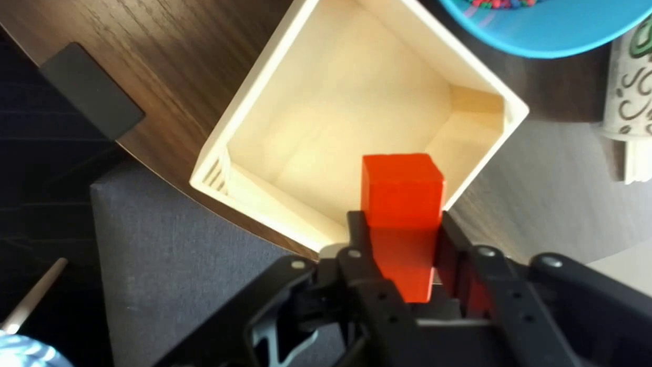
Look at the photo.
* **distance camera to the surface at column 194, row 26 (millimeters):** 216
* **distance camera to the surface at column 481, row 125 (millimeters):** 232
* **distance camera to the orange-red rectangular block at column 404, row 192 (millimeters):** 142
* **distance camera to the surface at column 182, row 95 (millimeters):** 228
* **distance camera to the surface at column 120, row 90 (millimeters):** 220
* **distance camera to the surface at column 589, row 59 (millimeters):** 272
